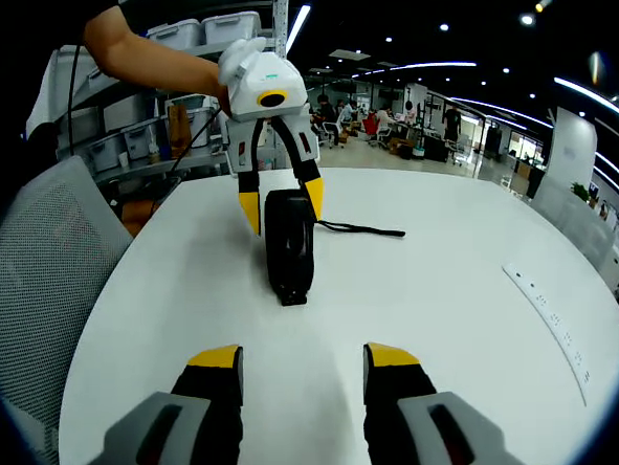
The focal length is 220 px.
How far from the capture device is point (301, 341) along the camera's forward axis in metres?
0.165

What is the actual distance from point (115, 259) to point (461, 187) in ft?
2.716

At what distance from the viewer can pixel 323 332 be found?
0.568 feet

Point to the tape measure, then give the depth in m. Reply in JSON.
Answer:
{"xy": [287, 239], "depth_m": 0.186}

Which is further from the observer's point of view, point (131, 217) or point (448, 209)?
point (131, 217)

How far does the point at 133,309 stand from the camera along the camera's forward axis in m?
0.170

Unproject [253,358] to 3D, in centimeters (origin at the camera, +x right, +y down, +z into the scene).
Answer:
(-4.3, 9.8, 14.9)

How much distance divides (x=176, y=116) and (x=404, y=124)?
4717 millimetres

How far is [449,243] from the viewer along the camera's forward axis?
291 mm

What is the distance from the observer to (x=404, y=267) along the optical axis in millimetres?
245

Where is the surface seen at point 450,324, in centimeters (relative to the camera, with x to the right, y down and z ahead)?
(14.0, 8.8, 17.3)

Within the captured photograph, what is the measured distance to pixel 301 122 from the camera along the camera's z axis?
219mm

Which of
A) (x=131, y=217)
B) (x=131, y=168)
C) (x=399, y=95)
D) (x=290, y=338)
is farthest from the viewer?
(x=399, y=95)

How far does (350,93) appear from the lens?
4985 mm

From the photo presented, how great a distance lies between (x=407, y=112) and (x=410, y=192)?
5.454 m

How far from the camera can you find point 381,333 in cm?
17.1

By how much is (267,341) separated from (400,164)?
3938 millimetres

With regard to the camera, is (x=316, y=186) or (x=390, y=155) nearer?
(x=316, y=186)
